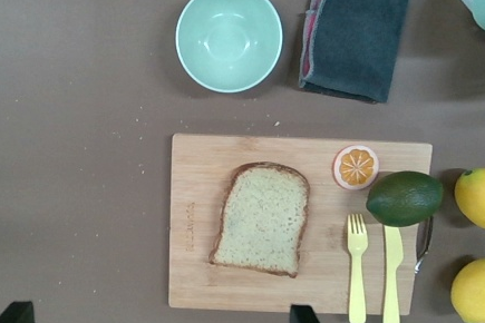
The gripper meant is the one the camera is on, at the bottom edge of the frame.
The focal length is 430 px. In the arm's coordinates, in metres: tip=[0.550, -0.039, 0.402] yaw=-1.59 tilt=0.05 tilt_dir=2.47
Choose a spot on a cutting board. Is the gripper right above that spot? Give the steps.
Cutting board: at (205, 160)
Spot straight below the gripper: (192, 156)
Gap right in the image ≈ 0.017 m
Gap up in the image ≈ -0.006 m
Image right, in the arm's axes = (cos(yaw), sin(yaw)) = (cos(-1.59), sin(-1.59)) = (-0.019, -1.000)
Image up, in the arm's axes = (-sin(yaw), cos(yaw)) = (1.000, -0.019)
Move = gap right × image right + gap up × image up = 0.017 × (-0.019, -1.000) + (-0.006) × (1.000, -0.019) = (-0.006, -0.017) m
Goal = tip + move = (0.550, -0.039) + (-0.006, -0.017) = (0.544, -0.056) m
Distance to move = √((-0.006)² + (-0.017)²) = 0.018 m
Lined up (within 0.02 m)? 0.018 < 0.02, so yes
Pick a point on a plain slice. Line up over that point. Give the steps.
Plain slice: at (264, 212)
Spot straight below the gripper: (192, 156)
Gap right in the image ≈ 0.091 m
Gap up in the image ≈ -0.069 m
Image right, in the arm's axes = (cos(yaw), sin(yaw)) = (cos(-1.59), sin(-1.59)) = (-0.019, -1.000)
Image up, in the arm's axes = (-sin(yaw), cos(yaw)) = (1.000, -0.019)
Move = gap right × image right + gap up × image up = 0.091 × (-0.019, -1.000) + (-0.069) × (1.000, -0.019) = (-0.071, -0.090) m
Goal = tip + move = (0.550, -0.039) + (-0.071, -0.090) = (0.479, -0.129) m
Distance to move = √((-0.071)² + (-0.090)²) = 0.115 m
Lined up before the move (within 0.02 m)? 0.115 ≥ 0.02, so no
